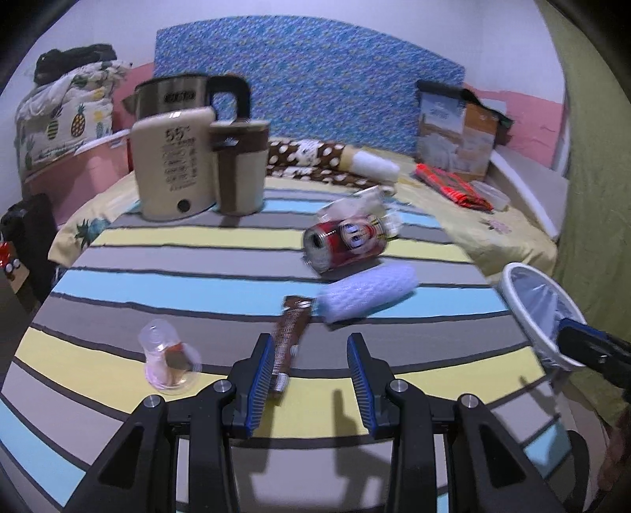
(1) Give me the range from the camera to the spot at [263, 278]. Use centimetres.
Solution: It's roughly 23 cm from the lens.
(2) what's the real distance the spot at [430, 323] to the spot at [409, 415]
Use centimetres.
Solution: Somewhere around 17 cm.
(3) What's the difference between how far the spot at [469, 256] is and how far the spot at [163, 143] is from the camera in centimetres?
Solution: 37 cm behind.
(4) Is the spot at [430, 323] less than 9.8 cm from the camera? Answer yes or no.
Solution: No.
